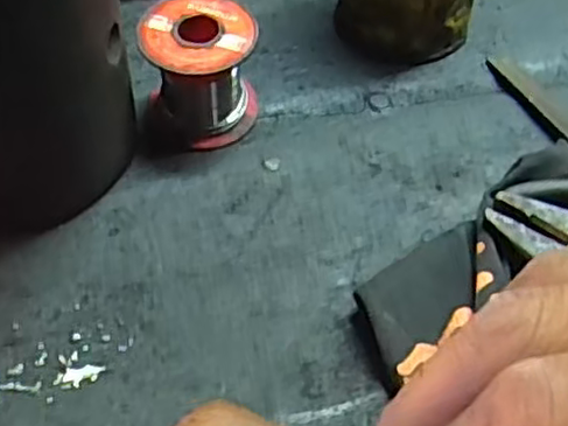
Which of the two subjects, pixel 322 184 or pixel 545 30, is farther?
pixel 545 30

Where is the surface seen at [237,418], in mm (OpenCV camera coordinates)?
(-11, 47, 186)

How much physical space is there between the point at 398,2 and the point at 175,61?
0.13 m

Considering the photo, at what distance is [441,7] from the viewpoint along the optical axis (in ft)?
1.26

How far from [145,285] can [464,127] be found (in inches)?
6.90

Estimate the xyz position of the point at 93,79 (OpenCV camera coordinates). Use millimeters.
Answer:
(-74, -52, 298)

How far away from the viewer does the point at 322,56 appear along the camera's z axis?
1.359 feet

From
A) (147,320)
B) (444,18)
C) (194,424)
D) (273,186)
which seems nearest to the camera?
(194,424)

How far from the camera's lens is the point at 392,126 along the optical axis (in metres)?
0.38

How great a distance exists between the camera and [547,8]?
450 mm

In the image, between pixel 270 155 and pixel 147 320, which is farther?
pixel 270 155

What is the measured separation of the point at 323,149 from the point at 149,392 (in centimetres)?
13.7

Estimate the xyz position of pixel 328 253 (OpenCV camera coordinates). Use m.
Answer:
(0.019, 0.017, 0.336)

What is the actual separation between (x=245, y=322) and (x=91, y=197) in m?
0.09

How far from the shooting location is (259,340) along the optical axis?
313 millimetres

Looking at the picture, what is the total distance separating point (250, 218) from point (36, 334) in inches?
3.89

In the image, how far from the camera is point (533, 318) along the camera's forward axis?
0.14 meters

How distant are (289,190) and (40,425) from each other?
139 mm

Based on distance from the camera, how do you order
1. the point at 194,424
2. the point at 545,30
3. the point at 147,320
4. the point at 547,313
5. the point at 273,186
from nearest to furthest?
1. the point at 547,313
2. the point at 194,424
3. the point at 147,320
4. the point at 273,186
5. the point at 545,30

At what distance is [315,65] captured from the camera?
0.41m

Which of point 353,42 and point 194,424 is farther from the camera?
point 353,42

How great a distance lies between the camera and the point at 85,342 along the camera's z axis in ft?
1.03

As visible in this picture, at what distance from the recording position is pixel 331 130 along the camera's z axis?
14.93 inches
